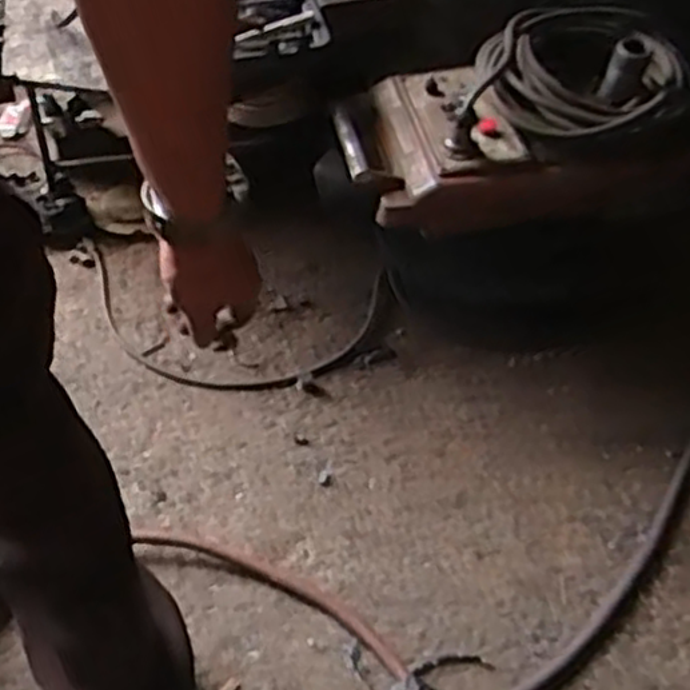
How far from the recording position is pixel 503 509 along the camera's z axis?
1117 mm

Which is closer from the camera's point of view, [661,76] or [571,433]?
[661,76]

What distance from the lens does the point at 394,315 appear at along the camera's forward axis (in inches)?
49.15

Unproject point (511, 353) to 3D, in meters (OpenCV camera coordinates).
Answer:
(0.209, 0.005, 1.233)

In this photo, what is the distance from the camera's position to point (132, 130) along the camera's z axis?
1.738 feet

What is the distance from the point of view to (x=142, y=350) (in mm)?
1210

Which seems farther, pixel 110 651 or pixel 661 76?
pixel 661 76

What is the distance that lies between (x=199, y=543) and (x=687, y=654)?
0.518 metres

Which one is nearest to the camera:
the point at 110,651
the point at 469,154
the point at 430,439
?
the point at 110,651

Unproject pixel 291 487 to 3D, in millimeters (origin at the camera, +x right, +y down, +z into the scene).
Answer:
(-70, 168, 1108)

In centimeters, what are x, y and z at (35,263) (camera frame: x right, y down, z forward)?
(-21.9, -5.7, 60.4)

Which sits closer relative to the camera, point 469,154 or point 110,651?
point 110,651

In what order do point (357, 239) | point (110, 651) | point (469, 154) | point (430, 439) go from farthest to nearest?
point (357, 239)
point (430, 439)
point (469, 154)
point (110, 651)

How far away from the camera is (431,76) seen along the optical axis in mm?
1097

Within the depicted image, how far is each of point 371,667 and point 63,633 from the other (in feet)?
1.154

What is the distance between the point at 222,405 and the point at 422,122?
43.4cm

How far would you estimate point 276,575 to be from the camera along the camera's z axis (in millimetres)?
1045

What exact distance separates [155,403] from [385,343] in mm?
316

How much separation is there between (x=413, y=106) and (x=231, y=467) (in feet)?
1.616

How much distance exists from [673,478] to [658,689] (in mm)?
248

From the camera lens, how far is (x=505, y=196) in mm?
1054

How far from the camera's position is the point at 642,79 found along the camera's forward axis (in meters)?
1.091

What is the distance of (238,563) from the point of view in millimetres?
1046
